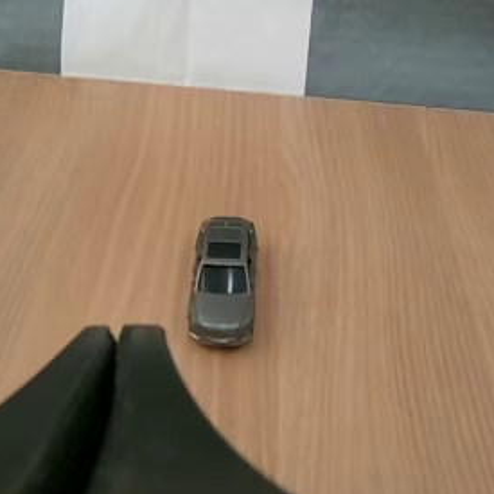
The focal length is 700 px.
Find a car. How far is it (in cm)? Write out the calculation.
Location: (221, 306)
Endpoints: (192, 279), (255, 284)
Size in pixels = sqrt((255 - 192)^2 + (284 - 279)^2) = 63 px
Real size: about 2.5 cm
Depth = focal length * real size / size in pixels = 700 * 2.5 / 63 = 27.8 cm
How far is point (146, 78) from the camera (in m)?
0.447
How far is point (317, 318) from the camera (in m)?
0.290
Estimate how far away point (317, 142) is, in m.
0.398
